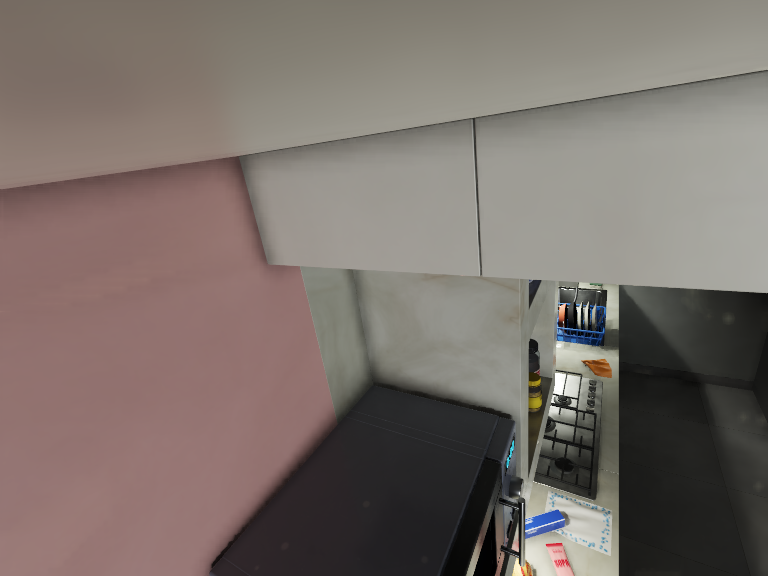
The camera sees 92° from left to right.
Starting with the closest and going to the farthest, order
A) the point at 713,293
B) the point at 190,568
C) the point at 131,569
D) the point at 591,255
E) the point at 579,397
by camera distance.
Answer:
the point at 591,255 → the point at 131,569 → the point at 190,568 → the point at 579,397 → the point at 713,293

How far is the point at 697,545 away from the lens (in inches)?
82.64

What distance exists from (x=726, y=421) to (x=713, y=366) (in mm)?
516

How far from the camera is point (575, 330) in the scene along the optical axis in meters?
2.455

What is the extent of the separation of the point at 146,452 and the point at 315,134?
18.84 inches

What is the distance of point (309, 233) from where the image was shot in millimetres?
536

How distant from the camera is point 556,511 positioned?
4.708ft

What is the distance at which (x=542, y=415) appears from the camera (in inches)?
43.07

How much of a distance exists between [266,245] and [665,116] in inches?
20.16

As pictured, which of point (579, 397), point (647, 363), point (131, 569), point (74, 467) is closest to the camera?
point (74, 467)

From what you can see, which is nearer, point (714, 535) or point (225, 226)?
point (225, 226)

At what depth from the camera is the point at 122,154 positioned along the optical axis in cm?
10.9

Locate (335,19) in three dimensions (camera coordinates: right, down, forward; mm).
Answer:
(-3, -15, 21)

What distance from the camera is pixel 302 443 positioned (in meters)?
0.716

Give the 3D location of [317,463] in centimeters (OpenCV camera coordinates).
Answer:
(-12.7, 33.4, 70.7)

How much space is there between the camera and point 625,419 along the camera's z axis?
300.3 cm

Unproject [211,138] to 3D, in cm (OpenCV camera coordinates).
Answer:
(-4.6, -4.0, 9.9)

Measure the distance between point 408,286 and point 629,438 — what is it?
117.65 inches

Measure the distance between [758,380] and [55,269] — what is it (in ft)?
13.973

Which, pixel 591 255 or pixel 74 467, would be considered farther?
pixel 74 467

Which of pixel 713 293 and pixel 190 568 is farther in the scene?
pixel 713 293

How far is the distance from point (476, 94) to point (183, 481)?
1.980ft

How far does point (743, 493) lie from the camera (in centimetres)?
232.9
